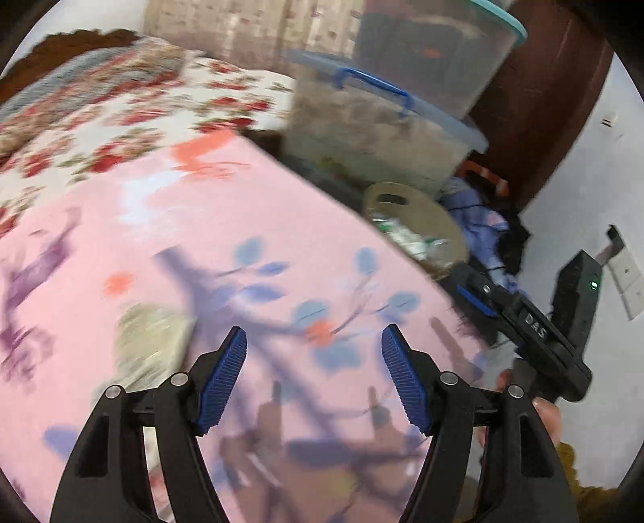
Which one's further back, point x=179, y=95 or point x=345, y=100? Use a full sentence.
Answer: Of point x=179, y=95 and point x=345, y=100, the one with the larger depth is point x=179, y=95.
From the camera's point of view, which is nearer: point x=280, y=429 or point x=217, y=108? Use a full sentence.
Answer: Of point x=280, y=429 and point x=217, y=108, the camera is closer to point x=280, y=429.
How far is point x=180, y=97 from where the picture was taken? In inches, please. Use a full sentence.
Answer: The z-distance from the camera to point x=180, y=97 is 27.4 inches.
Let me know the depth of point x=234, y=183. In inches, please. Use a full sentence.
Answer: From the viewpoint of this photo, point x=234, y=183 is 12.7 inches away.
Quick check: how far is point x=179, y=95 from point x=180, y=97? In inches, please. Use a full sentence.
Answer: The Euclidean distance from point x=179, y=95 to point x=180, y=97 measures 1.3 inches.
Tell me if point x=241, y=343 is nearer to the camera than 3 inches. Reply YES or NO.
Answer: NO.
